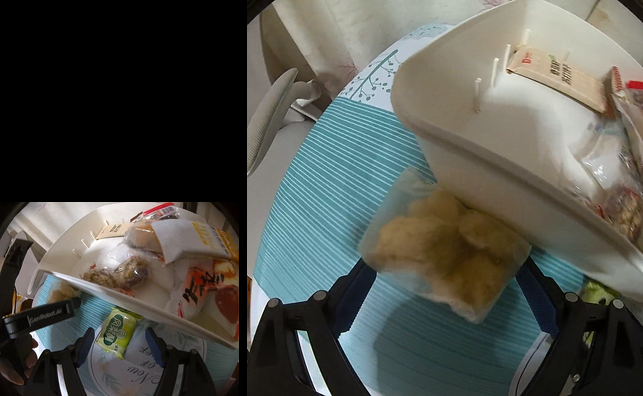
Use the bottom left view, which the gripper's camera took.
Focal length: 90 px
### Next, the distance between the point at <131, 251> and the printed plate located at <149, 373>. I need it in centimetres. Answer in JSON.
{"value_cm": 20.9}

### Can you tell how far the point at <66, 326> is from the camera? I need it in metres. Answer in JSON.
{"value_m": 0.172}

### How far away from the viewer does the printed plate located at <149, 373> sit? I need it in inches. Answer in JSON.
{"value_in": 4.4}

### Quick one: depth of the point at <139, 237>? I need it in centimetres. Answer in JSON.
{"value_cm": 10.0}

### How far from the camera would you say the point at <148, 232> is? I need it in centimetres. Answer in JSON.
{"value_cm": 9.3}

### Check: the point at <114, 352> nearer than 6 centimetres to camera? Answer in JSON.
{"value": false}

